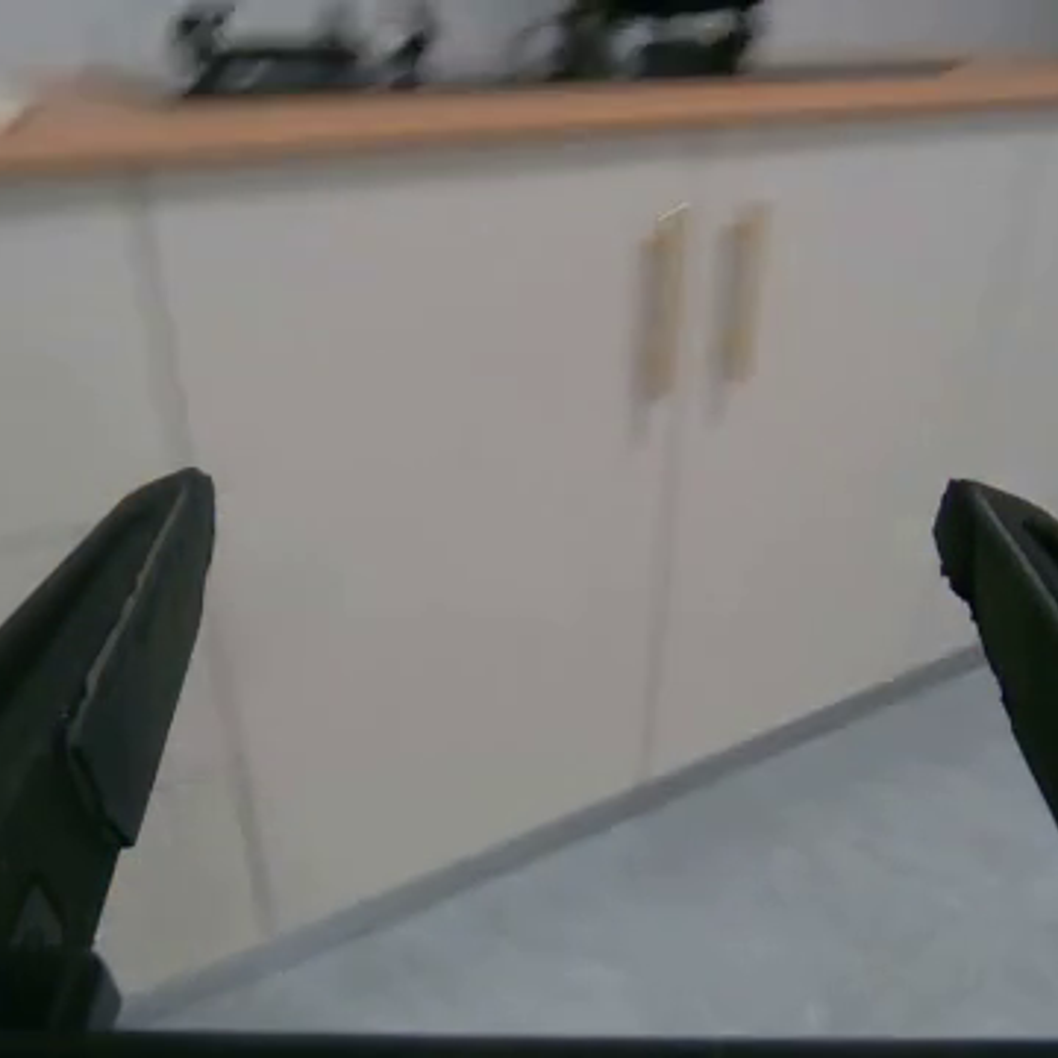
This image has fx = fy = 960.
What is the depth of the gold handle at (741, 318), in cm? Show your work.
Real size ≈ 15.2 cm
Edges: (735, 383), (752, 208)
Apparent size = √((752 - 735)² + (383 - 208)²) = 176 px
Depth = focal length · real size / apparent size = 960 · 15.2 / 176 = 82.9 cm
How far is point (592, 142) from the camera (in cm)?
67.3
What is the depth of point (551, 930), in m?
0.973
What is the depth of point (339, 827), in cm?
87.7
